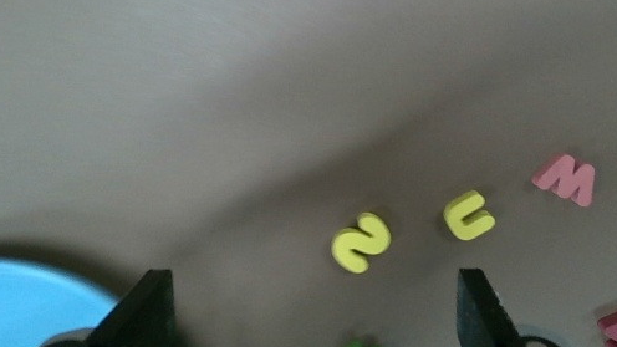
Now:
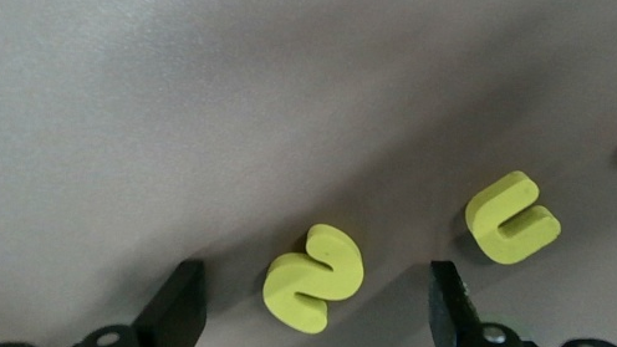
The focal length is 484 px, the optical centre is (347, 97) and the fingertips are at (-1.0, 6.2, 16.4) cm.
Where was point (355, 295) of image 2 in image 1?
[383, 251]
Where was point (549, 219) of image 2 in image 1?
[488, 217]
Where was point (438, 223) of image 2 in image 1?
[427, 214]
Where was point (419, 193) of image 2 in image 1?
[420, 197]
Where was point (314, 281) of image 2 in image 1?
[362, 243]
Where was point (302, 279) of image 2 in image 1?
[355, 241]
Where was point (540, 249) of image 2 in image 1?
[483, 233]
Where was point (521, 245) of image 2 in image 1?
[473, 230]
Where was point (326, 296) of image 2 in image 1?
[368, 252]
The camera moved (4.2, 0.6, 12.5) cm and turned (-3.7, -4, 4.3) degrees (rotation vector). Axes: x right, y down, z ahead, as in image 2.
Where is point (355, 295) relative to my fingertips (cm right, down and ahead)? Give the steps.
Same point in image 1: (383, 251)
Lens distortion: small
With the camera's turn undone = (383, 251) rotated by (3.7, 4, -4.3) degrees = (426, 214)
Parallax in y = 214 - 295 = -81 px
Pixels from centre = 214 - 97 = 117 px
Depth = (focal length · move down - pixels from centre · move ahead) / parallax = (484 · 0.6 - 117 · 12.5) / (-81) = (290.4 - 1462.5) / (-81) = -1172.1 / (-81) = 14.5 cm
Right of the camera = (x - centre x) · depth / focal length = (355 - 347) · 14.5 / 484 = 0.2 cm
Down from the camera = (y - centre y) · depth / focal length = (295 - 97) · 14.5 / 484 = 5.9 cm
From the fingertips = (right, down, depth) - fingertips = (0.2, 5.9, 14.5) - (-1.0, 6.2, 16.4) = (1.2, -0.3, -1.9) cm
Would closing now pinch that exact spot? yes
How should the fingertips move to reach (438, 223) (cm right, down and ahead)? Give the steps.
Same point in image 1: (427, 214)
Lens distortion: small
With the camera's turn undone = (427, 214) rotated by (3.7, 4, -4.3) degrees = (468, 175)
Parallax in y = 175 - 223 = -48 px
Pixels from centre = 175 - 97 = 78 px
Depth = (focal length · move down - pixels from centre · move ahead) / parallax = (484 · 0.6 - 78 · 12.5) / (-48) = (290.4 - 975) / (-48) = -684.6 / (-48) = 14.3 cm
Right of the camera = (x - centre x) · depth / focal length = (438 - 347) · 14.3 / 484 = 2.7 cm
Down from the camera = (y - centre y) · depth / focal length = (223 - 97) · 14.3 / 484 = 3.7 cm
From the fingertips = (right, down, depth) - fingertips = (2.7, 3.7, 14.3) - (-1.0, 6.2, 16.4) = (3.7, -2.5, -2.1) cm
Would closing now pinch that exact spot? no
